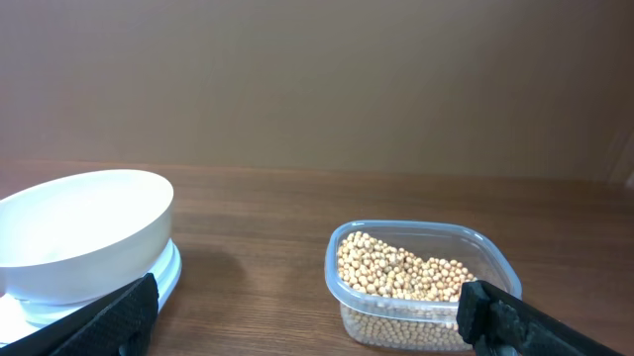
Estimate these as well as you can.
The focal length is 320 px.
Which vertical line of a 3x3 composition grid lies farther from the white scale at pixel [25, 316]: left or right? Right.
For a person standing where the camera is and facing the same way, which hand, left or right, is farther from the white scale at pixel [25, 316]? Right.
